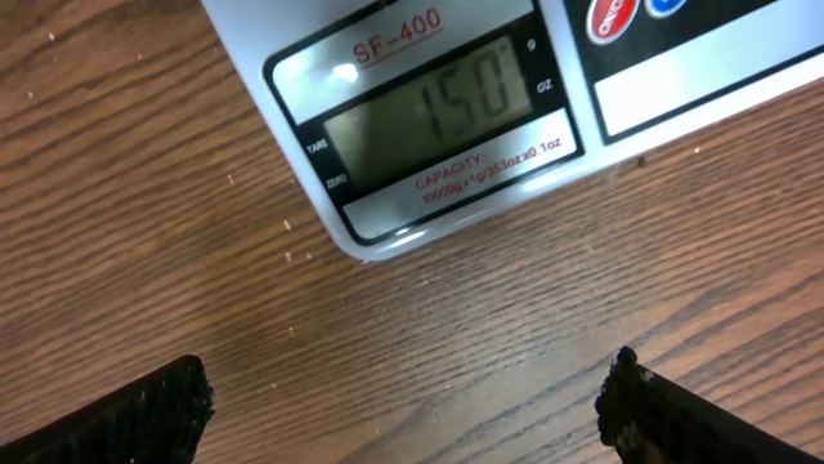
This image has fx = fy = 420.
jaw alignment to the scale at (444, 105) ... Right: 0.009 meters, then up: 0.054 meters
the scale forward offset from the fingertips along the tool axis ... 0.041 meters
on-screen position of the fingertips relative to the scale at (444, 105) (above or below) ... Below
